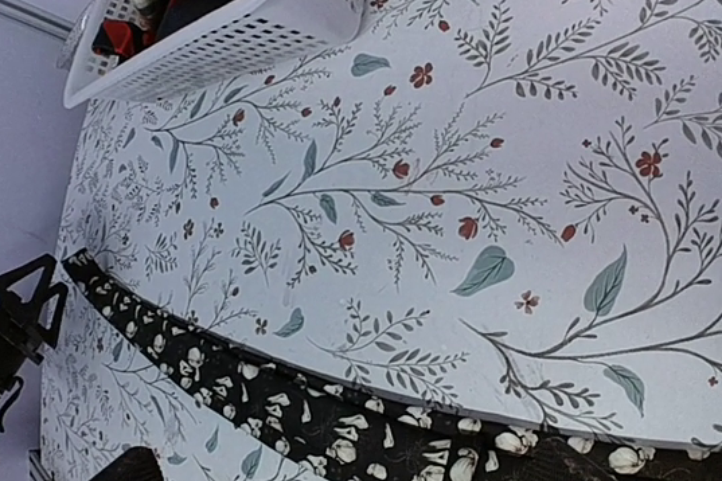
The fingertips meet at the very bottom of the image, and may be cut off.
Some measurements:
**Give me the depth of the basket at x=303, y=10.**
roughly 245 mm

**The basket at x=303, y=10 sits on which side of the fingers, left or right?**
left

